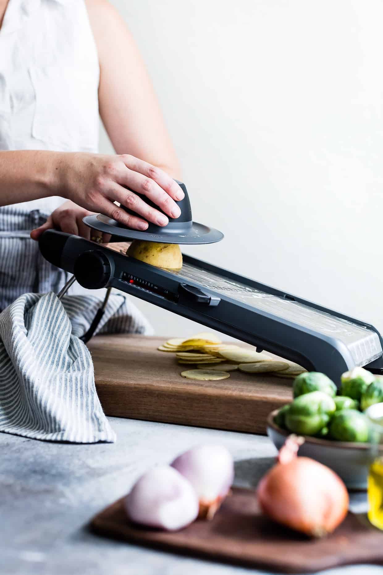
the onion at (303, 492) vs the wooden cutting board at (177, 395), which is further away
The wooden cutting board is more distant.
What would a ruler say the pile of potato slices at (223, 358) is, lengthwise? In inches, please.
About 7.4 in, I think.
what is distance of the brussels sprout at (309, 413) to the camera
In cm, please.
The brussels sprout at (309, 413) sits about 82.5 cm away.
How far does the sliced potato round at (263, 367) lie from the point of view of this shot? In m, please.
I'd estimate 1.114 m.
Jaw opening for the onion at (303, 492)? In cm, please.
Just about 7.2 cm.
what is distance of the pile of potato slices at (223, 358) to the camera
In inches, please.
Estimated at 45.7 in.
